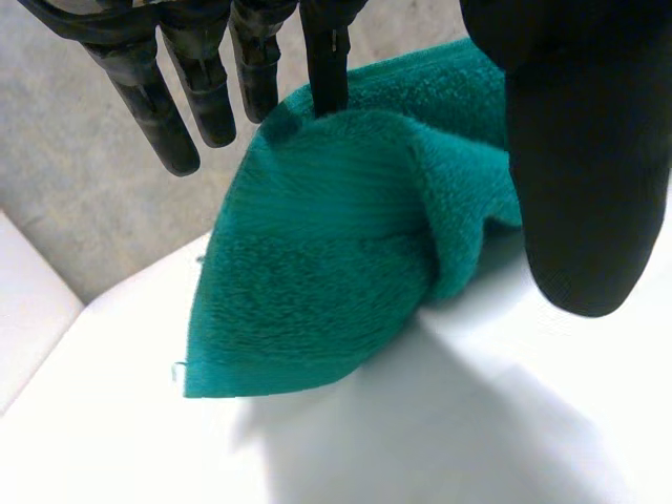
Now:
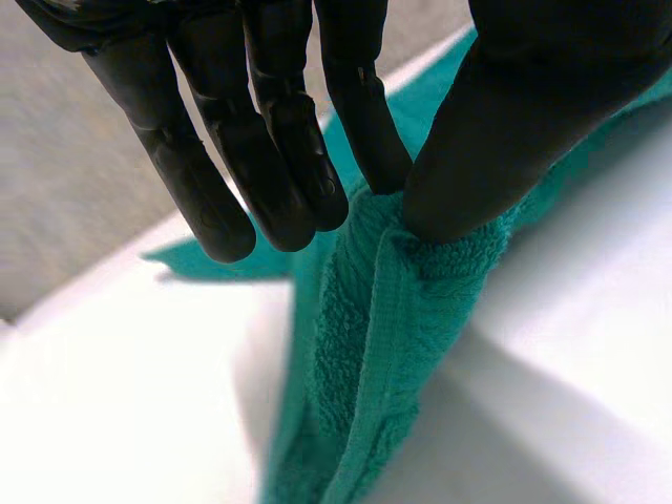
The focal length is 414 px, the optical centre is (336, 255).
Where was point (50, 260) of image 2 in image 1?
[122, 250]
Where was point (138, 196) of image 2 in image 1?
[201, 199]
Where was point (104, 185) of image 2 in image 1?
[173, 186]
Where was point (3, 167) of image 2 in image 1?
[92, 165]
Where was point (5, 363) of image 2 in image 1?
[76, 338]
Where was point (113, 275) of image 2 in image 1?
[172, 269]
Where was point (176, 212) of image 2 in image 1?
hidden
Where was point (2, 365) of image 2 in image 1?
[74, 339]
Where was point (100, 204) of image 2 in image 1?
[168, 203]
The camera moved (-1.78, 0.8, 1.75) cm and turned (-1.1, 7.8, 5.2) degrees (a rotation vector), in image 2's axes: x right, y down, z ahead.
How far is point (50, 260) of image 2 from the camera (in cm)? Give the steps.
In image 1: (122, 250)
Lens distortion: small
Without the rotation = (122, 250) rotated by (1.1, -7.8, -5.2) degrees = (45, 265)
Shift in x = 45 - 50 = -5 px, too small to triangulate
Depth by eye ≈ 56.0 cm
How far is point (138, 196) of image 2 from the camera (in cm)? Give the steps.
In image 1: (201, 199)
Lens distortion: small
Without the rotation = (201, 199) rotated by (1.1, -7.8, -5.2) degrees = (130, 203)
Shift in x = 130 - 138 = -8 px, too small to triangulate
Depth by eye ≈ 58.0 cm
